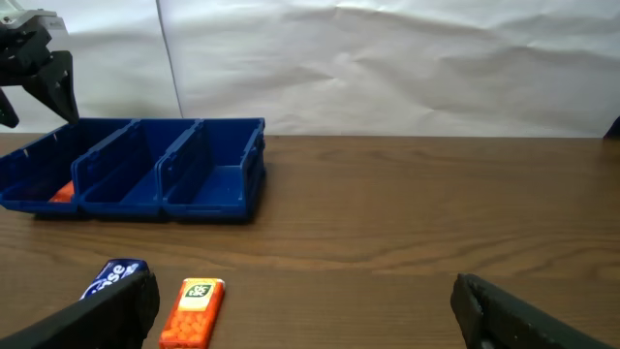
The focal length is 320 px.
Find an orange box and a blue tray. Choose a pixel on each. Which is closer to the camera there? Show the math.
Orange box: pixel (188, 329), depth ~ 24.9 cm
Blue tray: pixel (119, 155), depth ~ 42.4 cm
Compare the depths: 24.9 < 42.4
Closer: orange box
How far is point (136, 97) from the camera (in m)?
0.583
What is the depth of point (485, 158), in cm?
52.4
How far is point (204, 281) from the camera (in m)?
0.288
